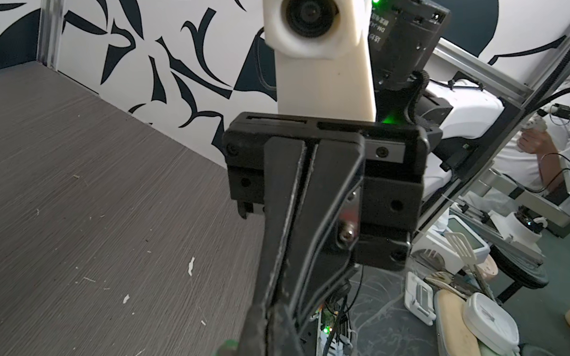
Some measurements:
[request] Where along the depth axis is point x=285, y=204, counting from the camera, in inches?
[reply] 5.1 in
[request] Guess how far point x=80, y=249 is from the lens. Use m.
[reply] 0.468 m
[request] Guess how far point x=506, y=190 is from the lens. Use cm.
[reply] 73.1 cm
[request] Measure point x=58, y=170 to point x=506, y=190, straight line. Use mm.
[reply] 900 mm
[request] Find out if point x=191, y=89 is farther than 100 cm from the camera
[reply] nope
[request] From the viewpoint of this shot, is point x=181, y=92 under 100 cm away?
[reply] yep
